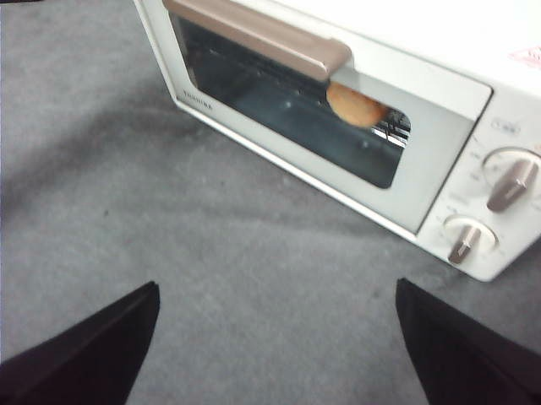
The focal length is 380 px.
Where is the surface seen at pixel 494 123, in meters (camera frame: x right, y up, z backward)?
(0.112, 0.040, -0.197)

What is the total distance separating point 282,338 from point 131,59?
42.2 centimetres

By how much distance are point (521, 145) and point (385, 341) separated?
0.191m

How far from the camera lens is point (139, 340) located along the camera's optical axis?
4.21 inches

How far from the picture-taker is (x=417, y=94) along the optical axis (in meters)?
0.215

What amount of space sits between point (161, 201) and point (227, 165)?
0.081m

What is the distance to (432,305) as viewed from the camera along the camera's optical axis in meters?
0.101

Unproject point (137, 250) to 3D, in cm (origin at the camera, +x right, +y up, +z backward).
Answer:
(-13.7, -4.8, -37.4)

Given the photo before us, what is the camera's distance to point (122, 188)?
16.27 inches

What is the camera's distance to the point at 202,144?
0.439m

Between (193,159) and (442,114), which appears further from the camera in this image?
(193,159)

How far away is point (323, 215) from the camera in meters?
0.382

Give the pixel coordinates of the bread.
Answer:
(354,103)

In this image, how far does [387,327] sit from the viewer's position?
0.321m

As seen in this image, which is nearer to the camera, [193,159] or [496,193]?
[496,193]

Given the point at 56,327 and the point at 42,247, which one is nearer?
the point at 56,327

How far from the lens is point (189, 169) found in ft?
1.385

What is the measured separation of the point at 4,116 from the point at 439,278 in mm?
536
